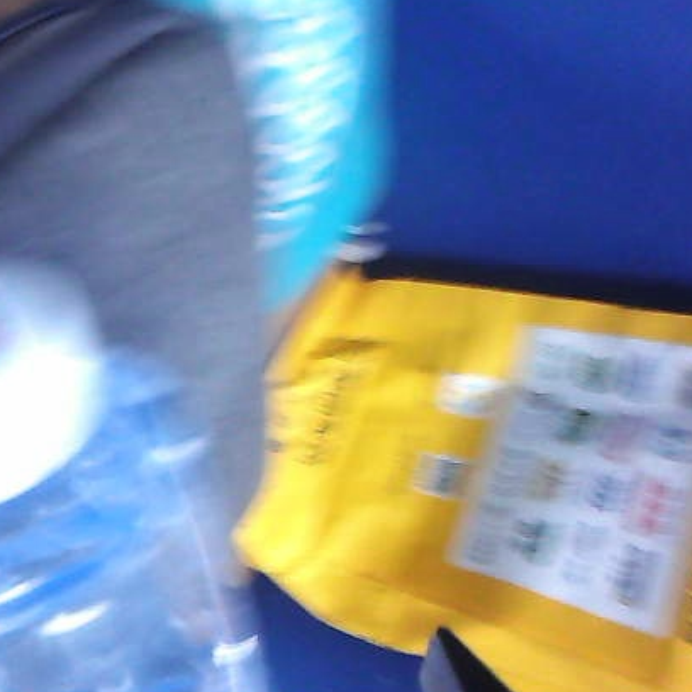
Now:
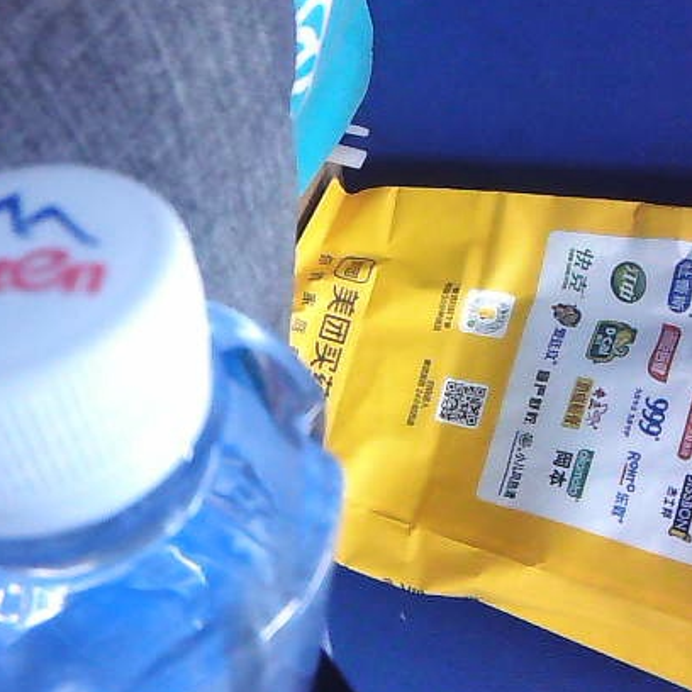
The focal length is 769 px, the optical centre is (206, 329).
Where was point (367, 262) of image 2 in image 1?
[374, 345]
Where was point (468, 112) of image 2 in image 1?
[457, 221]
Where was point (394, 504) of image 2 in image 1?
[375, 567]
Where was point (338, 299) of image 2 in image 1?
[339, 377]
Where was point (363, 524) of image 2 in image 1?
[348, 586]
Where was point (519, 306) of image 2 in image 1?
[497, 391]
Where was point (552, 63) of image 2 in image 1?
[523, 184]
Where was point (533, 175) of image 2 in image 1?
[514, 278]
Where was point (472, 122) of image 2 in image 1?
[460, 230]
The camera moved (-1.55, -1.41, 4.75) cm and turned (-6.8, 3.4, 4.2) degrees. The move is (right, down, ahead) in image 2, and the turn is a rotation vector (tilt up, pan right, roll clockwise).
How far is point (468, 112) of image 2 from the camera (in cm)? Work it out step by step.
In image 1: (457, 221)
Lens distortion: small
Without the rotation = (457, 221) rotated by (6.8, -3.4, -4.2) degrees = (401, 112)
Disparity in x = 401 − 468 = -67 px
Pixels from centre = 401 − 206 = 195 px
Depth = (focal length × move right − pixels from centre × move ahead) ÷ disparity = (769 × (-1.55) − 195 × 4.75) ÷ (-67) = (-1191.95 − 926.25) ÷ (-67) = -2118.2 ÷ (-67) = 31.6 cm
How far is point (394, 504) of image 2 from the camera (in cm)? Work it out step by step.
In image 1: (375, 567)
Lens distortion: small
Without the rotation = (375, 567) rotated by (6.8, -3.4, -4.2) degrees = (337, 457)
Disparity in x = 337 − 394 = -57 px
Pixels from centre = 337 − 206 = 131 px
Depth = (focal length × move right − pixels from centre × move ahead) ÷ disparity = (769 × (-1.55) − 131 × 4.75) ÷ (-57) = (-1191.95 − 622.25) ÷ (-57) = -1814.2 ÷ (-57) = 31.8 cm
